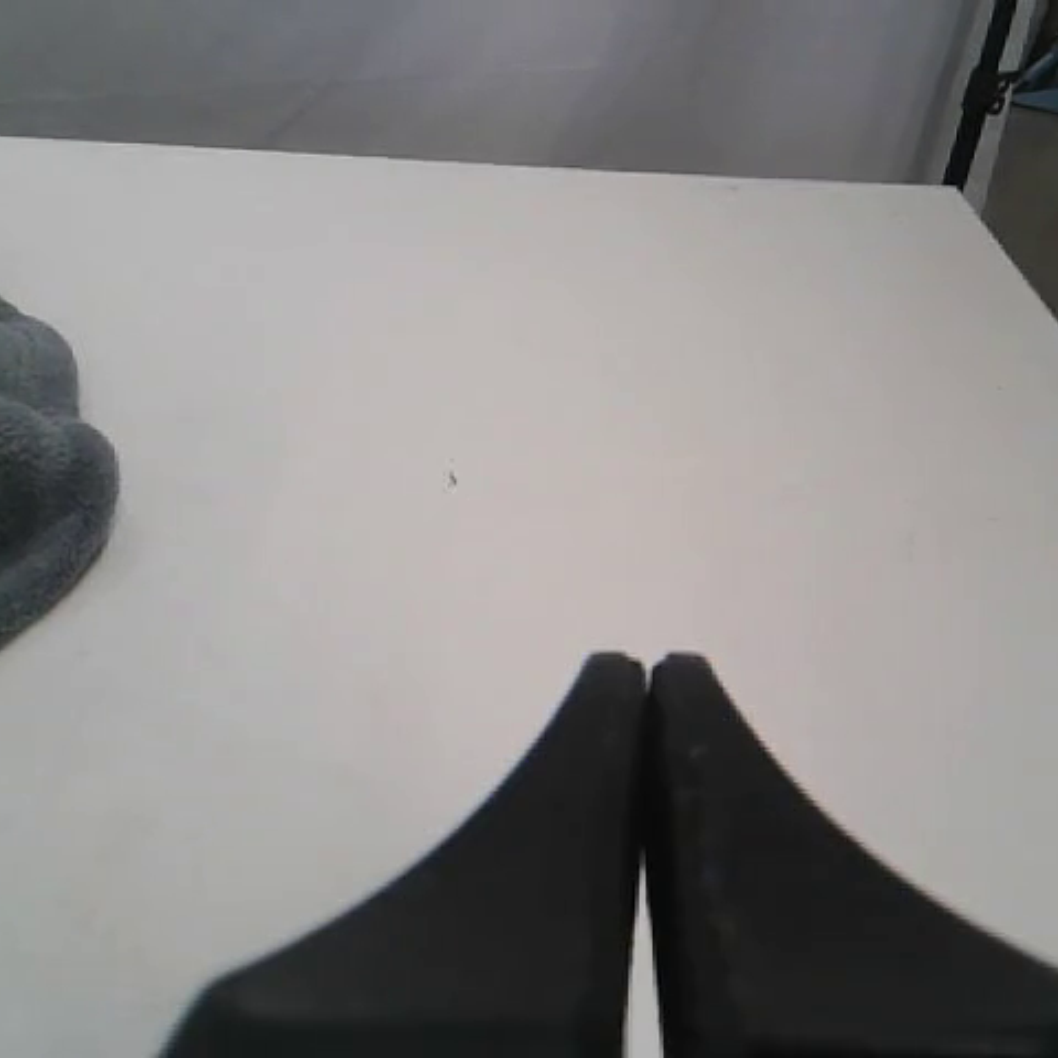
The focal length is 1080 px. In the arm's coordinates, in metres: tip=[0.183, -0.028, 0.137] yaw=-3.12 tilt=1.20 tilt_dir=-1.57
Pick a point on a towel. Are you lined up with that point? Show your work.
Towel: pixel (7, 497)
Spot straight below the gripper: below the picture
Error right in the picture ≈ -0.179 m
Error up in the picture ≈ 0.178 m
Picture right, in the arm's axes = (cos(yaw), sin(yaw)) = (cos(-3.12), sin(-3.12)) = (-1.000, -0.022)
Picture up, in the arm's axes = (-sin(yaw), cos(yaw)) = (0.022, -1.000)
Move = error right * picture right + error up * picture up = -0.179 * (-1.000, -0.022) + 0.178 * (0.022, -1.000) = (0.183, -0.174) m
New position = tip + move = (0.183, -0.028) + (0.183, -0.174) = (0.366, -0.202) m
Length of the move = sqrt(0.183^2 + (-0.174)^2) = 0.253 m
Lined up (within 0.02 m)? 0.253 >= 0.02, so no
